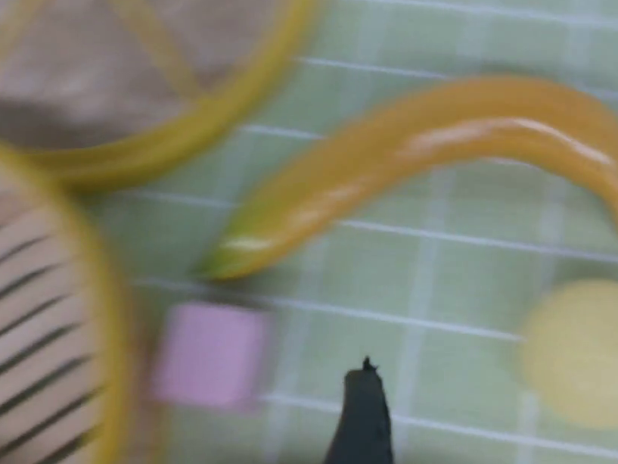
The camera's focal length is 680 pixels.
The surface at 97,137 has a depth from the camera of 0.311 meters.
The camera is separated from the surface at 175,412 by 0.280 meters.
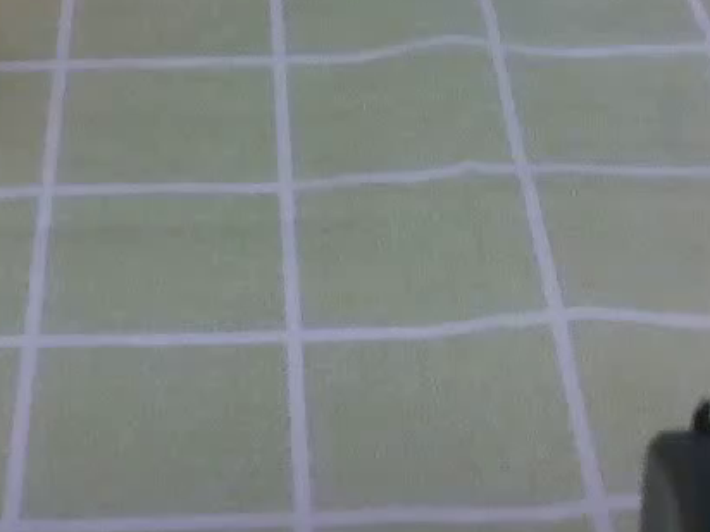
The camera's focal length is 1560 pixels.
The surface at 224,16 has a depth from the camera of 0.354 meters.
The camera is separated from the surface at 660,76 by 0.340 meters.
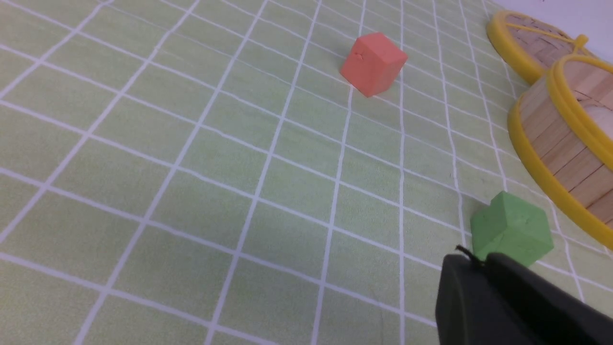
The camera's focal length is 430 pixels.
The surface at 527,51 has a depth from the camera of 0.546 meters.
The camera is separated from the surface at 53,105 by 0.240 meters.
